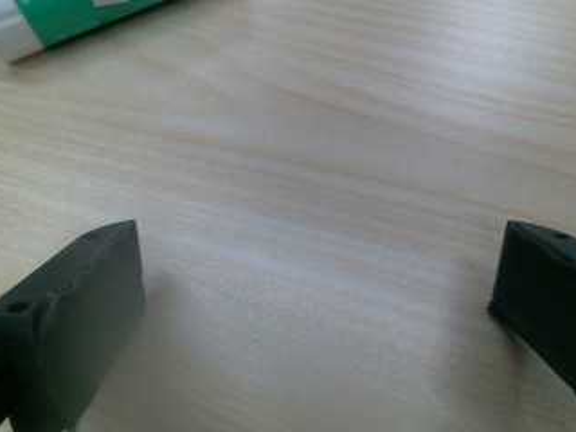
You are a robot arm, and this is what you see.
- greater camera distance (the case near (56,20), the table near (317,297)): case
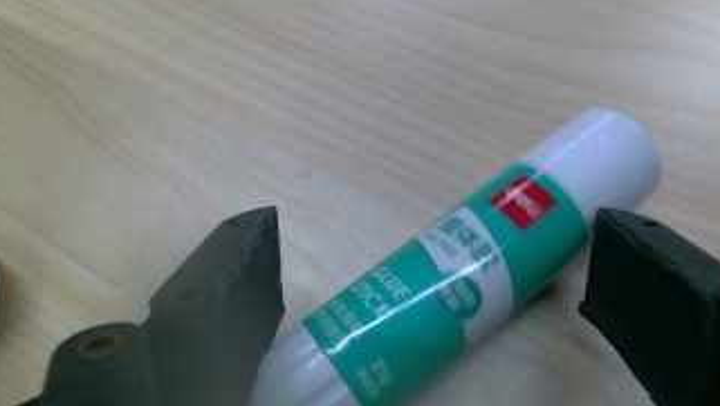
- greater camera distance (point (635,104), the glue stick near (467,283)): point (635,104)
